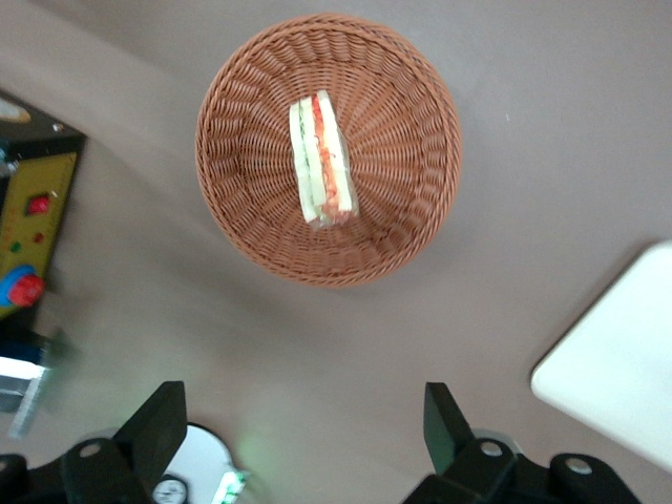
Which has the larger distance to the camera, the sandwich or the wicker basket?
The wicker basket is farther.
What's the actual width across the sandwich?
Around 0.054 m across.
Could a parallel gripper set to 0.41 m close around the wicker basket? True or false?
true
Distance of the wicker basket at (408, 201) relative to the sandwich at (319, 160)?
Around 0.141 m, point to point.
